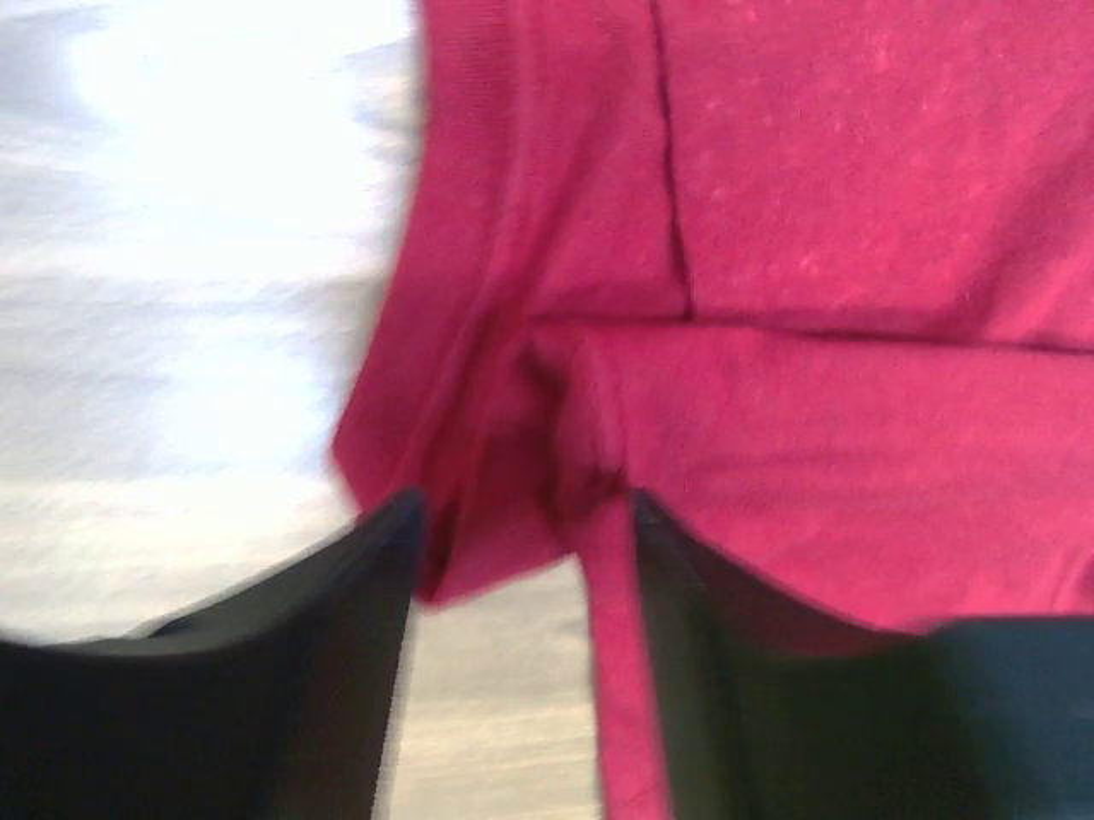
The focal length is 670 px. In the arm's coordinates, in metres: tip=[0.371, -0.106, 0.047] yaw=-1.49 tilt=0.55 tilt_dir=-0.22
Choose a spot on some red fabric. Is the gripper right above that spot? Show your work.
Red fabric: at (746, 260)
Going straight down, the gripper lands at: (511, 464)
Error right in the picture ≈ 0.059 m
Error up in the picture ≈ 0.048 m
Picture right, in the arm's axes = (cos(yaw), sin(yaw)) = (cos(-1.49), sin(-1.49)) = (0.081, -0.997)
Picture up, in the arm's axes = (-sin(yaw), cos(yaw)) = (0.997, 0.081)
Move = error right · picture right + error up · picture up = 0.059 · (0.081, -0.997) + 0.048 · (0.997, 0.081) = (0.053, -0.055) m
New position = tip + move = (0.371, -0.106) + (0.053, -0.055) = (0.424, -0.161) m
Distance to move = √(0.053² + (-0.055)²) = 0.076 m
Lined up (within 0.02 m)? 0.076 ≥ 0.02, so no
